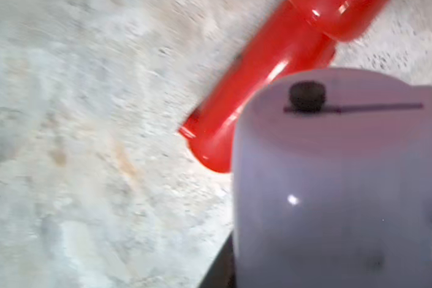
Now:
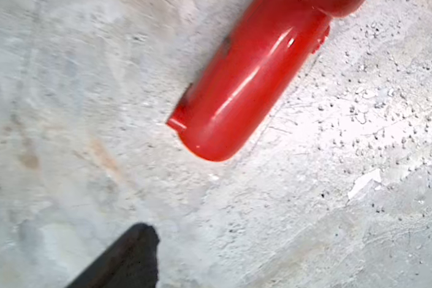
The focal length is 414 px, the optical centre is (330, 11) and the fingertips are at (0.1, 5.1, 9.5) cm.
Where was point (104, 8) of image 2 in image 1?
[137, 21]
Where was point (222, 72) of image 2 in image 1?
[231, 87]
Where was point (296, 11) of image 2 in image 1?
[301, 33]
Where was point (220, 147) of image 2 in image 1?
[223, 160]
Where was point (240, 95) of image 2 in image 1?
[244, 110]
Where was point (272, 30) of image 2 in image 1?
[278, 50]
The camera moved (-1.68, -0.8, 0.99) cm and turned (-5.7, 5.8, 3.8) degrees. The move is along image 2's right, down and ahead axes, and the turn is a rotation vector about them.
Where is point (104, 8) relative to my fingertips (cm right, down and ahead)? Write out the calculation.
Same point in image 1: (137, 21)
Lens distortion: small
Without the rotation = (137, 21) rotated by (5.7, -5.8, -3.8) degrees = (83, -6)
Parallax in x = 83 - 104 = -21 px
Pixels from centre = 83 - 330 = -247 px
Depth = (focal length * move right - pixels from centre * move ahead) / parallax = (414 * (-1.68) - (-247) * 0.99) / (-21) = (-695.52 - (-244.53)) / (-21) = -450.99 / (-21) = 21.5 cm
Right of the camera = (x - centre x) * depth / focal length = (104 - 330) * 21.5 / 414 = -11.7 cm
Down from the camera = (y - centre y) * depth / focal length = (8 - 11) * 21.5 / 414 = -0.2 cm
Offset = (right, down, depth) - fingertips = (-11.7, -0.2, 21.5) - (0.1, 5.1, 9.5) = (-11.8, -5.3, 12.0) cm
Would the fingertips close on that exact spot? no
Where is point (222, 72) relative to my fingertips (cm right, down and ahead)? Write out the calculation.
Same point in image 1: (231, 87)
Lens distortion: small
Without the rotation = (231, 87) rotated by (5.7, -5.8, -3.8) degrees = (191, 54)
Parallax in x = 191 - 222 = -31 px
Pixels from centre = 191 - 330 = -139 px
Depth = (focal length * move right - pixels from centre * move ahead) / parallax = (414 * (-1.68) - (-139) * 0.99) / (-31) = (-695.52 - (-137.61)) / (-31) = -557.91 / (-31) = 18.0 cm
Right of the camera ≈ -4.7 cm
Down from the camera ≈ 2.4 cm
Offset = (right, down, depth) - fingertips = (-4.7, 2.4, 18.0) - (0.1, 5.1, 9.5) = (-4.8, -2.7, 8.5) cm
Would the fingertips close on that exact spot? no
